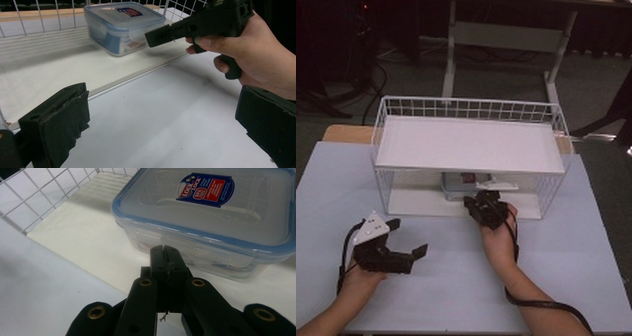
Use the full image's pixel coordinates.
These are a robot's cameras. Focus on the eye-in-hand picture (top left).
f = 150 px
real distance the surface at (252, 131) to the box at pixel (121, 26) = 19 cm
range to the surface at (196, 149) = 17 cm
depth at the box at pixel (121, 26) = 21 cm
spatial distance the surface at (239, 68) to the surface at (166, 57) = 12 cm
